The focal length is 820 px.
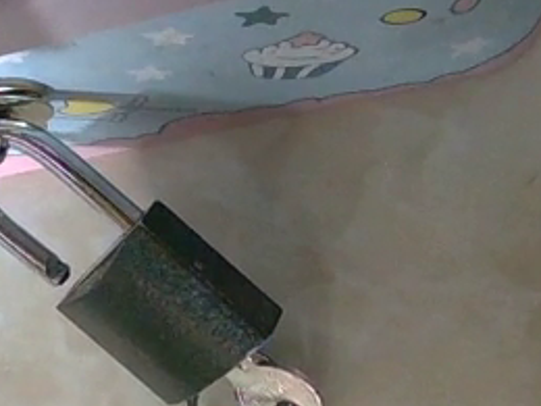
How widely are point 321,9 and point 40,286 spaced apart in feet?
0.314

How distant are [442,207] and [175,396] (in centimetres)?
5.6

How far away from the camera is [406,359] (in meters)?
0.143

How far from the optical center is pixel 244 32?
11.3cm

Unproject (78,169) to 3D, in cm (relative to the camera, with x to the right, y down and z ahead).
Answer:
(-3.1, -0.5, 13.0)

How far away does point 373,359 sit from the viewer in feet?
0.477

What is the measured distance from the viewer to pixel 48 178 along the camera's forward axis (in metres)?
0.175

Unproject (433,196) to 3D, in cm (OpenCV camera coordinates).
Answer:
(2.8, -0.1, 14.5)

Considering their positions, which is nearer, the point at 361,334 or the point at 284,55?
the point at 284,55

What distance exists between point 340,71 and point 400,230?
3.1cm

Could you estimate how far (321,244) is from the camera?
15.1 centimetres

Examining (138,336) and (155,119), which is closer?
(138,336)

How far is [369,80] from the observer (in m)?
0.142

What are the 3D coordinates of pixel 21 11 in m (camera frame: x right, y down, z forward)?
(-0.029, -0.022, 0.094)

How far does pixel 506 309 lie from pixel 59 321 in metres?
0.089

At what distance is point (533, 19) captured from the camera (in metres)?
0.136

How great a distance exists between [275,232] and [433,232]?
2.9cm

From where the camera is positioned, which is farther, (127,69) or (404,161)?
(404,161)

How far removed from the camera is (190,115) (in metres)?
0.151

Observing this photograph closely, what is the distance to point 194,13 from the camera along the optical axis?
0.338ft

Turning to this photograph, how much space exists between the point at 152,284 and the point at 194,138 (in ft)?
0.147
